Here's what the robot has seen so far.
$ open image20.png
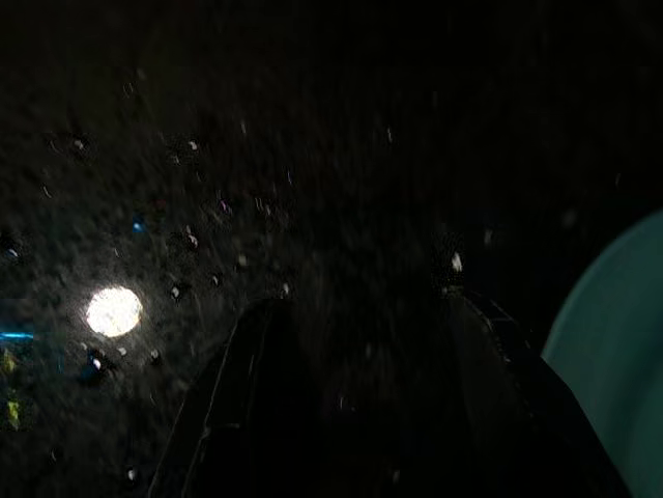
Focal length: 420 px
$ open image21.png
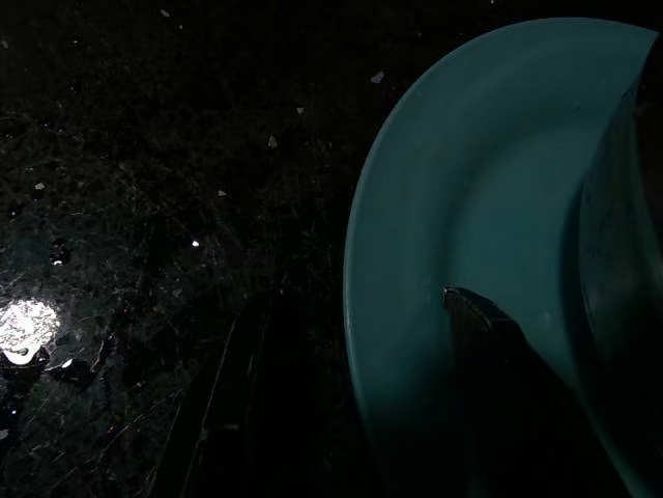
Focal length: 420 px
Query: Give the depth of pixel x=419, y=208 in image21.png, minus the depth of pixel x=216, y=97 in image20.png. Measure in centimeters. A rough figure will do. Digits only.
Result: -4
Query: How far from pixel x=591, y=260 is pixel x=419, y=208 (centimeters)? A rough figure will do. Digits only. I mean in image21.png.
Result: 5
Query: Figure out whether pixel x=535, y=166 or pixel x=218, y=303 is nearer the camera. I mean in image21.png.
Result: pixel x=218, y=303
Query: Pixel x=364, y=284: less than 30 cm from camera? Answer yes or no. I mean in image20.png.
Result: Yes.
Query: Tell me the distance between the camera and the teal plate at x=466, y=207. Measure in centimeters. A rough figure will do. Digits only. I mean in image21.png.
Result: 13
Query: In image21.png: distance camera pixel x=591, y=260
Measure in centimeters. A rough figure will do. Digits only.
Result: 10
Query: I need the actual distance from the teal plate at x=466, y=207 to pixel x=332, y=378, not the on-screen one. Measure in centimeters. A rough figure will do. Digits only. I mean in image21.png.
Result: 6
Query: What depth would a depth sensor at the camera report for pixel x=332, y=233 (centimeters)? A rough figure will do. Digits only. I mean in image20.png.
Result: 16
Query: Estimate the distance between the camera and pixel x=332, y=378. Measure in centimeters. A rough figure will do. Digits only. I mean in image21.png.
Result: 11
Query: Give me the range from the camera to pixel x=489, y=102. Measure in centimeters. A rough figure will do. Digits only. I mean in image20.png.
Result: 19
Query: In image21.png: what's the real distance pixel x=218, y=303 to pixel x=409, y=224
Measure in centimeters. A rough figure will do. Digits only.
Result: 6
